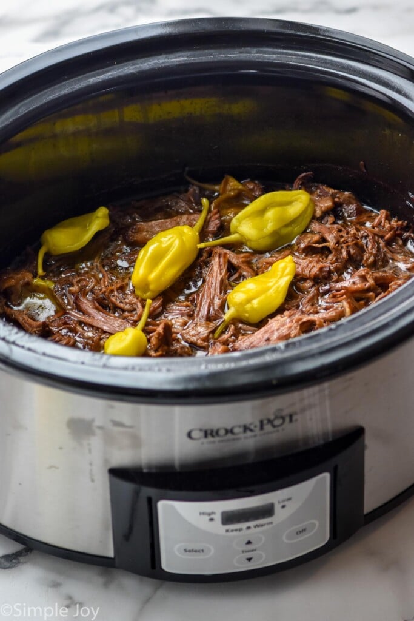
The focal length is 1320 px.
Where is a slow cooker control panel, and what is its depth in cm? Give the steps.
Position in the image: (237, 513)
Edges: (113, 535), (362, 490)
Span in the image = sqrt((362 - 113)**2 + (535 - 490)**2) = 253 px
Physical span ~ 15.2 cm
Distance from the camera = focal length * physical span / span in the image = 1320 * 15.2 / 253 = 79.3 cm
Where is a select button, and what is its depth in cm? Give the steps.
Position in the image: (193, 550)
Edges: (174, 550), (213, 550)
Span in the image = 213 - 174 = 39 px
Physical span ~ 2.4 cm
Distance from the camera = focal length * physical span / span in the image = 1320 * 2.4 / 39 = 81.2 cm
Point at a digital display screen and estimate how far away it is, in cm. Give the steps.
Position in the image: (248, 514)
Edges: (222, 519), (274, 509)
Span in the image = sqrt((274 - 222)**2 + (519 - 509)**2) = 53 px
Physical span ~ 3.1 cm
Distance from the camera = focal length * physical span / span in the image = 1320 * 3.1 / 53 = 77.2 cm
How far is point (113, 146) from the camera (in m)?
1.035
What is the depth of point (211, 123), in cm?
104.9
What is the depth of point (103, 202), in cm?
105.6
